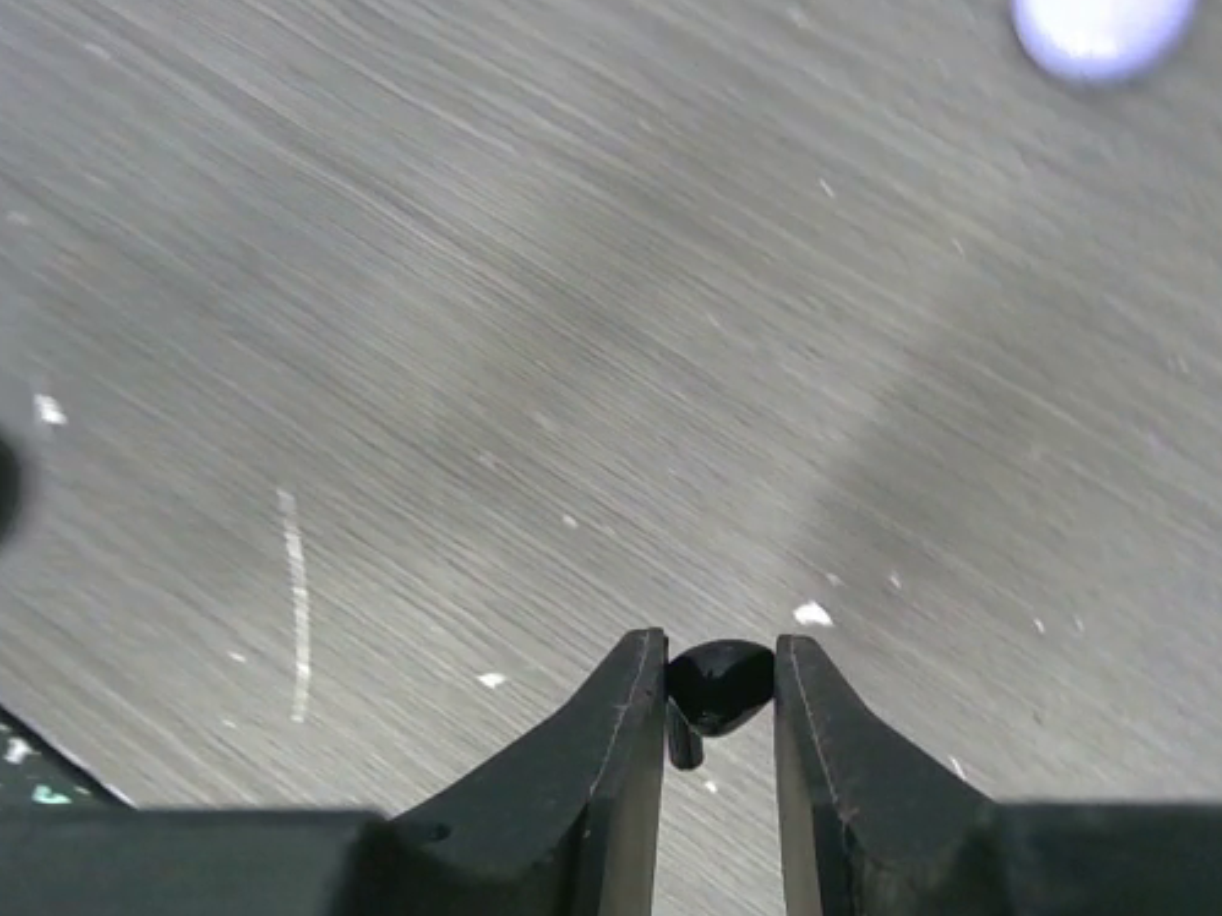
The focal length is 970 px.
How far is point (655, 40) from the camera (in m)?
0.302
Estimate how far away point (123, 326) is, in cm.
33.3
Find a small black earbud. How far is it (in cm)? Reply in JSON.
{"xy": [723, 677], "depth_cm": 14.4}
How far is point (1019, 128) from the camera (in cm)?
28.5
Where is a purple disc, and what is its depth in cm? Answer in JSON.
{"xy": [1103, 8], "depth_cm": 26.3}
